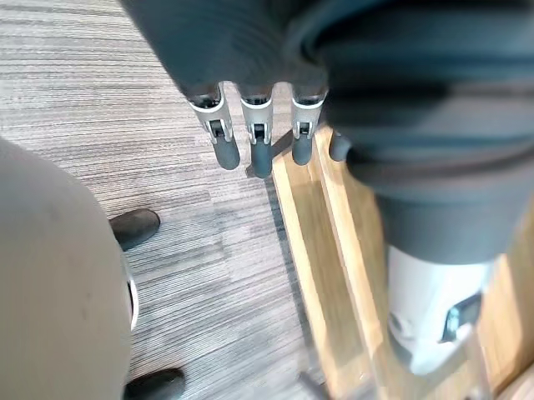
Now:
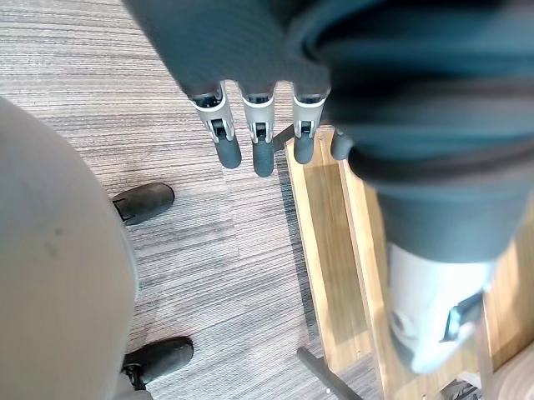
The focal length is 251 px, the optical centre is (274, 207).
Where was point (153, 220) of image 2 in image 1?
[138, 247]
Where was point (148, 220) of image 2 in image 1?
[133, 248]
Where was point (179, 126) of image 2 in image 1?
[164, 151]
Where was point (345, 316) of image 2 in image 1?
[344, 337]
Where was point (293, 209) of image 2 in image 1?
[283, 228]
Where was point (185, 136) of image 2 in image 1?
[170, 161]
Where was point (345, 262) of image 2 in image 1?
[340, 279]
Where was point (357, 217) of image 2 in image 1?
[344, 234]
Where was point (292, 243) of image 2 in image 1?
[285, 263]
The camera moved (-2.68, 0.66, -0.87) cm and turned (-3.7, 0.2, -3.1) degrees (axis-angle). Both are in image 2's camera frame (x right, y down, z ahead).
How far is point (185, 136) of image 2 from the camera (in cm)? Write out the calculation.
Match in image 1: (170, 161)
Lens distortion: small
Corrected for the turn = (170, 161) rotated by (3.7, -0.2, 3.1) degrees = (171, 138)
Parallax in x = 171 - 185 = -14 px
Pixels from centre = 171 - 274 = -103 px
Depth = (focal length × move right - pixels from centre × move ahead) / parallax = (251 × (-2.68) - (-103) × (-0.87)) / (-14) = (-672.68 - 89.61) / (-14) = -762.29 / (-14) = 54.4 cm
